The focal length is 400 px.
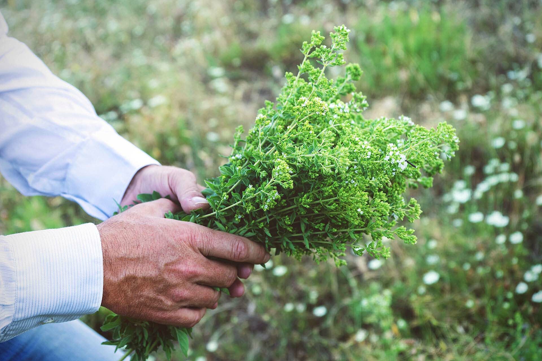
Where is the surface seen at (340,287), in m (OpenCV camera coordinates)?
(0.43, 0.66, 2.44)

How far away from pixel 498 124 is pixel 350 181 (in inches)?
87.8

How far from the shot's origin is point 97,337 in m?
1.67

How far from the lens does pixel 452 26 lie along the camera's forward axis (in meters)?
3.56

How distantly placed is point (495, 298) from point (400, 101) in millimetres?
1756

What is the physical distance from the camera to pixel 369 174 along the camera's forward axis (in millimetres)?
1084

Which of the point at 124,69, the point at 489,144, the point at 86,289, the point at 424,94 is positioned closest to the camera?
the point at 86,289

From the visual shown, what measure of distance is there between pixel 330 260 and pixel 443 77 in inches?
75.2

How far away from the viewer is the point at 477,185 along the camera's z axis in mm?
2740

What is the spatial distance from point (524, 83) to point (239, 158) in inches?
110

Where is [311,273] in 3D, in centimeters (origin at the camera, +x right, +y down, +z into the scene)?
(25, 58, 248)

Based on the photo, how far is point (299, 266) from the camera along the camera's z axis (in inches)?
101

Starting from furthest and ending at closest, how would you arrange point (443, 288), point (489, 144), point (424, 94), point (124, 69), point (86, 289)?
point (124, 69)
point (424, 94)
point (489, 144)
point (443, 288)
point (86, 289)

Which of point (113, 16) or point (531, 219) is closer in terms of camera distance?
point (531, 219)

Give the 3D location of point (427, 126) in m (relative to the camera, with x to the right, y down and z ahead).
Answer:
(1.17, -0.40, 2.96)

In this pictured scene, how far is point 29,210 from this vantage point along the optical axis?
293cm

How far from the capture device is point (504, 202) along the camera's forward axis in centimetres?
258

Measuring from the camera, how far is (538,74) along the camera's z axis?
308 cm

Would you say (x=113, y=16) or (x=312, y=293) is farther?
(x=113, y=16)

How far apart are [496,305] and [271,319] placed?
1.21 m

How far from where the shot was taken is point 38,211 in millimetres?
2944

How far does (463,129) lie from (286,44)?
197cm

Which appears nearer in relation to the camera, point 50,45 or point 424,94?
point 424,94
